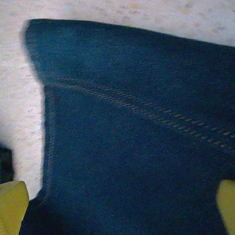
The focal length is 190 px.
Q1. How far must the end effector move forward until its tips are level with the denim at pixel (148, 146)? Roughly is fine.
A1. approx. 1 in

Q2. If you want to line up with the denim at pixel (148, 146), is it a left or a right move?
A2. right

